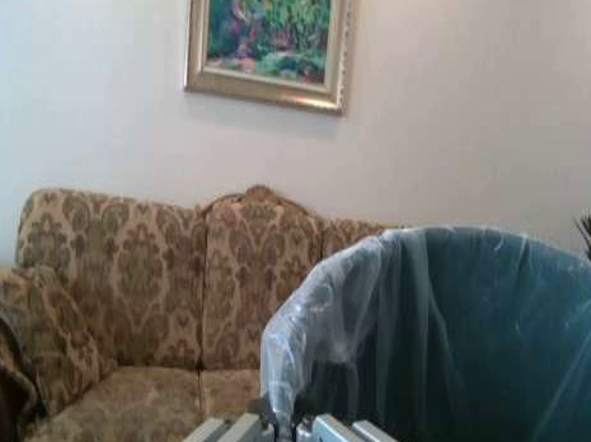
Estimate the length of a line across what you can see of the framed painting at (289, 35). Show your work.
Real size ≈ 80.8 cm
Opposite edges: (188, 31), (348, 38)
Apparent size = √((348 - 188)² + (38 - 31)²) = 160 px
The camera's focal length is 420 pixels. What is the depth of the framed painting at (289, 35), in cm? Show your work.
Distance from the camera = focal length × real size / apparent size = 420 × 80.8 / 160 = 212.1 cm
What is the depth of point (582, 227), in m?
2.37
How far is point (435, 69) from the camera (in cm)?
225.0
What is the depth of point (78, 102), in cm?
193.6
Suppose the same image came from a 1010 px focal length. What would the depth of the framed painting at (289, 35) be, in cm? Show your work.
Distance from the camera = focal length × real size / apparent size = 1010 × 80.8 / 160 = 510.1 cm
